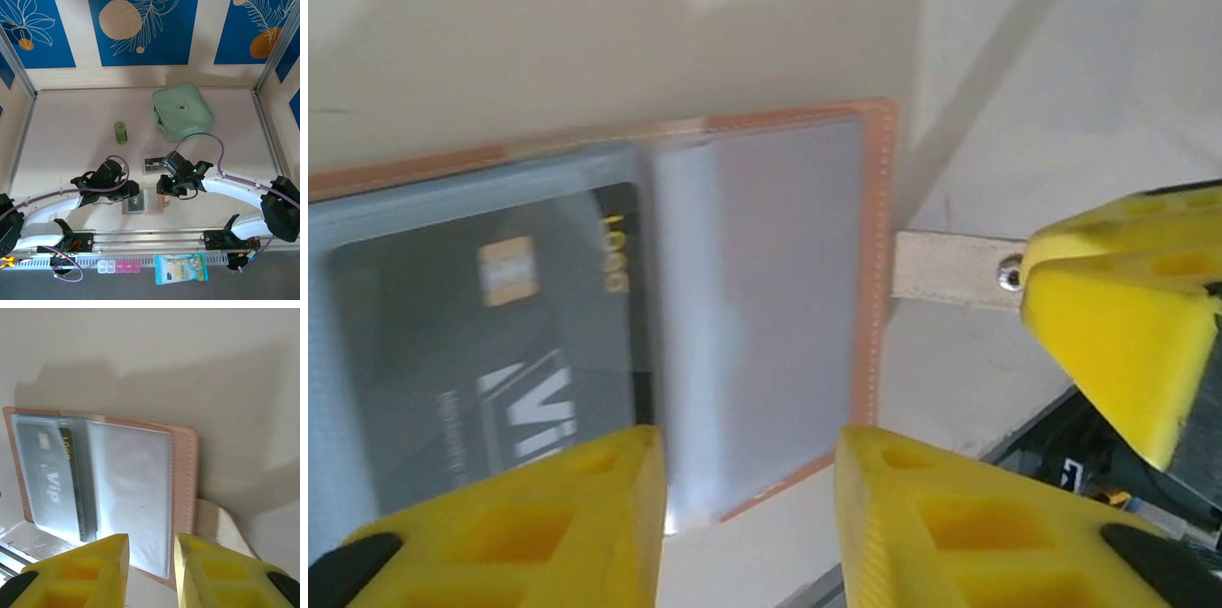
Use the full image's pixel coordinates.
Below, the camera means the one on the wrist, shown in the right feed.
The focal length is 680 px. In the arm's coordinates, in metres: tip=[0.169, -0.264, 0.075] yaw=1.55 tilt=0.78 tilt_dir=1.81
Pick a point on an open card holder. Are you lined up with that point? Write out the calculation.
Open card holder: at (867, 243)
Spot straight below the gripper: (575, 349)
Offset right in the image ≈ 0.089 m
Offset up in the image ≈ -0.001 m
Image right, in the arm's axes = (cos(yaw), sin(yaw)) = (cos(1.55), sin(1.55)) = (0.021, 1.000)
Image up, in the arm's axes = (-sin(yaw), cos(yaw)) = (-1.000, 0.021)
Move = offset right · image right + offset up · image up = 0.089 · (0.021, 1.000) + (-0.001) · (-1.000, 0.021) = (0.003, 0.089) m
Target = tip + move = (0.169, -0.264) + (0.003, 0.089) = (0.172, -0.175) m
Distance to move = √(0.003² + 0.089²) = 0.089 m
Lined up (within 0.02 m)? 0.089 ≥ 0.02, so no
